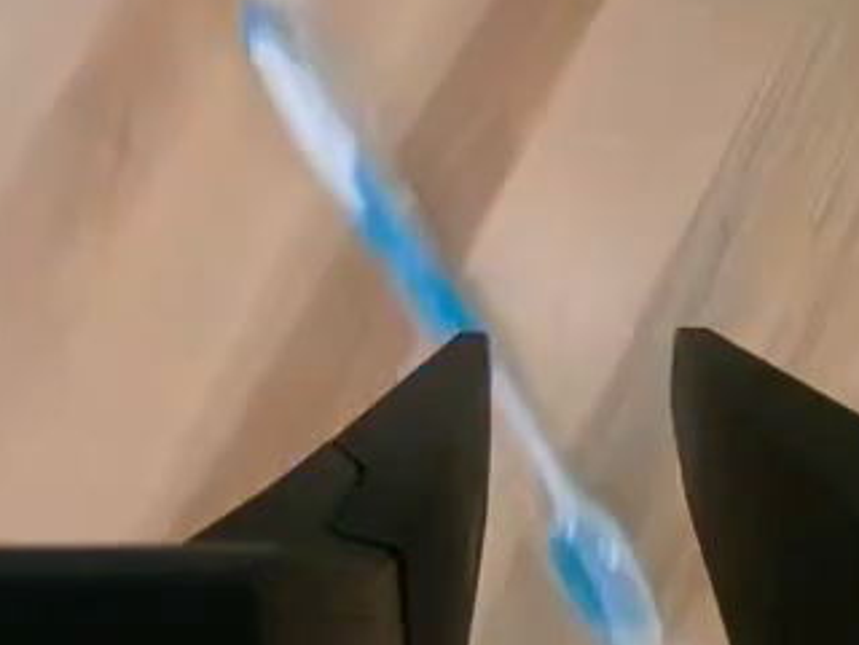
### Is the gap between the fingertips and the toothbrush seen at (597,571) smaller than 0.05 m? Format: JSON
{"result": false}

